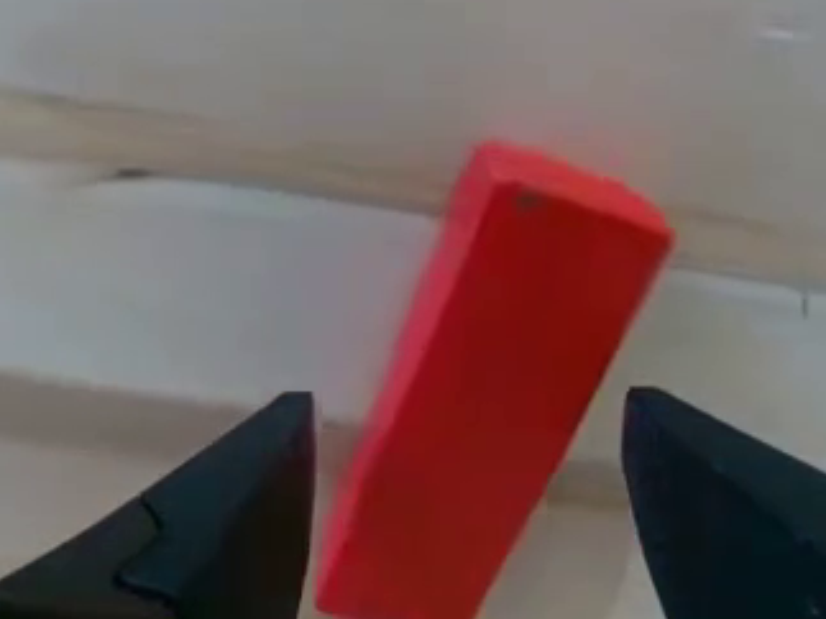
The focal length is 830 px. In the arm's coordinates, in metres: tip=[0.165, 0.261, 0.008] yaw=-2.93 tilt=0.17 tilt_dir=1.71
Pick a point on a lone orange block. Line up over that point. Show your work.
Lone orange block: pixel (492, 387)
Going straight down, the gripper lands at: (477, 394)
Offset right in the image: about 0.002 m
Offset up in the image: about 0.002 m
Image right, in the arm's axes = (cos(yaw), sin(yaw)) = (cos(-2.93), sin(-2.93)) = (-0.978, -0.210)
Image up, in the arm's axes = (-sin(yaw), cos(yaw)) = (0.210, -0.978)
Move = offset right * image right + offset up * image up = 0.002 * (-0.978, -0.210) + 0.002 * (0.210, -0.978) = (-0.002, -0.002) m
New position = tip + move = (0.165, 0.261) + (-0.002, -0.002) = (0.163, 0.259) m
Distance to move = sqrt((-0.002)^2 + (-0.002)^2) = 0.003 m
Lined up already (within 0.02 m)? 0.003 < 0.02, so yes
